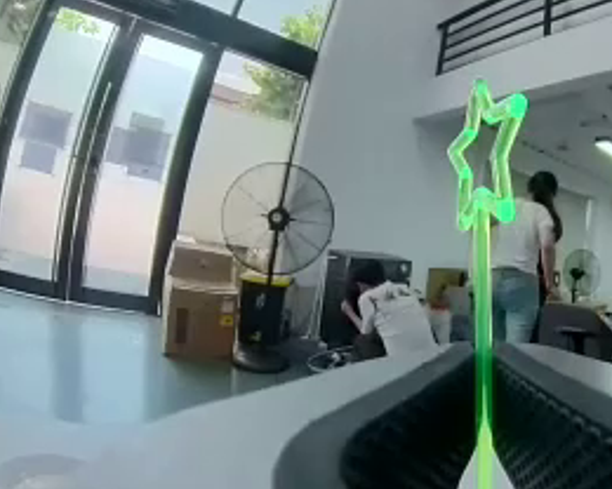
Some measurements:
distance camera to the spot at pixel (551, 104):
293.3 cm
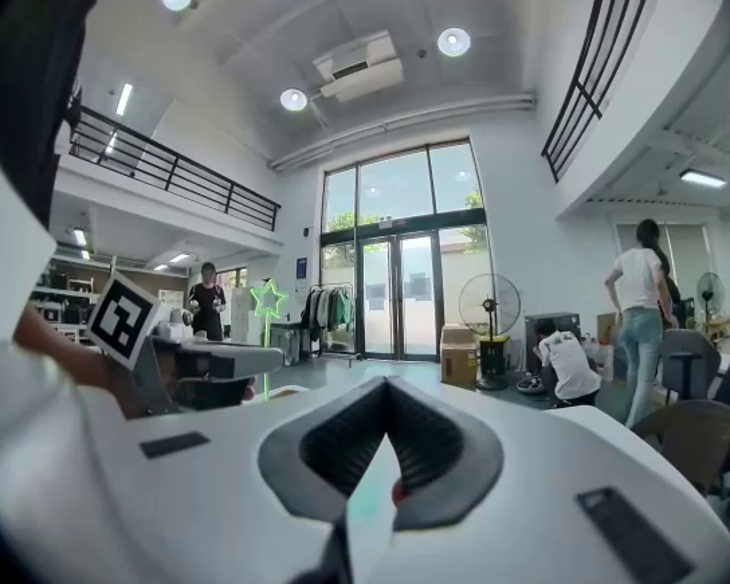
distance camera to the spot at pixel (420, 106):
335.4 cm
